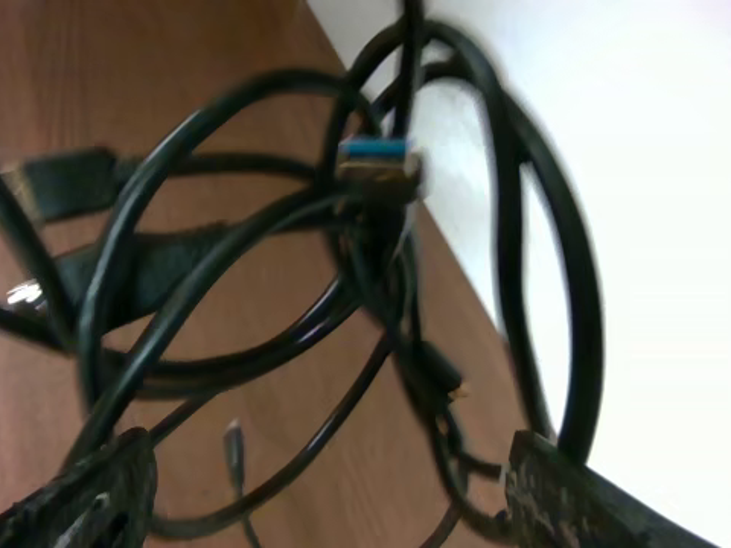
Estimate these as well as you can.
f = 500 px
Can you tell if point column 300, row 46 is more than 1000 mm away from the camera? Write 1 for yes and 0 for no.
0
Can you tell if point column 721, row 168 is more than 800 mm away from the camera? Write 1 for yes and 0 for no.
0
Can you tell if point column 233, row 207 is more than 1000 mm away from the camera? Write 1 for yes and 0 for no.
0
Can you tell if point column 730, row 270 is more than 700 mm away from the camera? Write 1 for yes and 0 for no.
0
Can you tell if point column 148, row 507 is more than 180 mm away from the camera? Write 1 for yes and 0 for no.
0
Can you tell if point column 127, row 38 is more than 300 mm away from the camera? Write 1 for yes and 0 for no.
1
